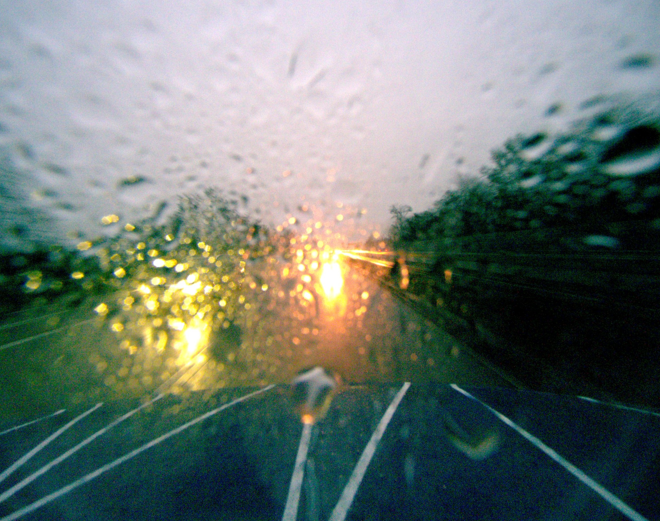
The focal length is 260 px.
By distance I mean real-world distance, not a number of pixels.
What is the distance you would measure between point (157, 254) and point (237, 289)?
1744cm

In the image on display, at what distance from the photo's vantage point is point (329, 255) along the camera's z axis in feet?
110

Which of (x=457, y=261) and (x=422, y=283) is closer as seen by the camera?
(x=457, y=261)

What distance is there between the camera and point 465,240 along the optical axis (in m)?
37.1

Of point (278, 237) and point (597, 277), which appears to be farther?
point (278, 237)

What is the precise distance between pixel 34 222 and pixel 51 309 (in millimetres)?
7538

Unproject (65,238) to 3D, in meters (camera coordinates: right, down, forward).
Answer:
(-14.32, -1.19, 13.57)

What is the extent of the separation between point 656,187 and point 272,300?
29.7 m

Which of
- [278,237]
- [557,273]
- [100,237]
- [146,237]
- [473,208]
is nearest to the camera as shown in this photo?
[557,273]

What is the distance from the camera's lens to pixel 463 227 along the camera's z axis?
4384cm

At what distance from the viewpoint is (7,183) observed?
10256 millimetres

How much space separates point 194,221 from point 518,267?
36479mm

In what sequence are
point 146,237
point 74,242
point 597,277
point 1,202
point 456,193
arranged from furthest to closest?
point 456,193 > point 146,237 > point 74,242 > point 1,202 > point 597,277

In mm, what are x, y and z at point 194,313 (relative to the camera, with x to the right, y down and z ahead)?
(-3850, 1487, 7310)

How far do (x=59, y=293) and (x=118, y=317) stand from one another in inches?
205

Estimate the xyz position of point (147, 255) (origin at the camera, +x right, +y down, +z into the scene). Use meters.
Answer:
(-15.31, -0.45, 21.34)

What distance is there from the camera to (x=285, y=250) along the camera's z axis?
3044 inches

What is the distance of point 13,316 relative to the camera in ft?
24.7

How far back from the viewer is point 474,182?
37.1m

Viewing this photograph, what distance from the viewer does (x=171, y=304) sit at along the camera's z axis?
6837 millimetres

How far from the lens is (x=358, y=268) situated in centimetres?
2000

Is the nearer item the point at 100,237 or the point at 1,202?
the point at 1,202

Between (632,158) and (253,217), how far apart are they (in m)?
40.2
